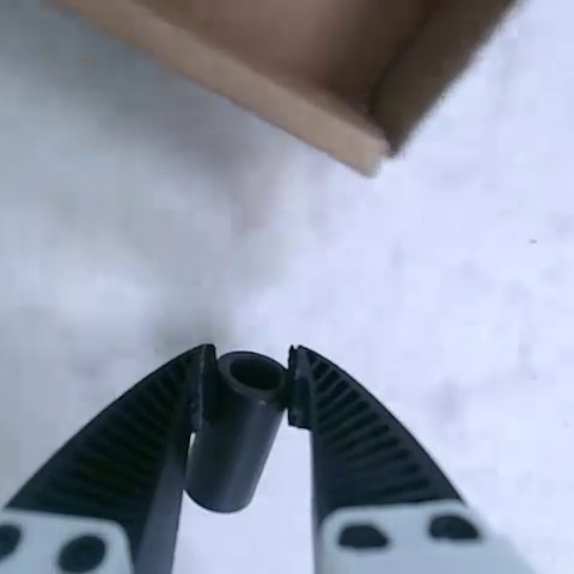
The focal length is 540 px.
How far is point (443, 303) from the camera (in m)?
0.14
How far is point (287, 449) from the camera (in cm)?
16.2
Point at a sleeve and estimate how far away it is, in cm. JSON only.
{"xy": [230, 450], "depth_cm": 12.6}
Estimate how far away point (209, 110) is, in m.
0.12
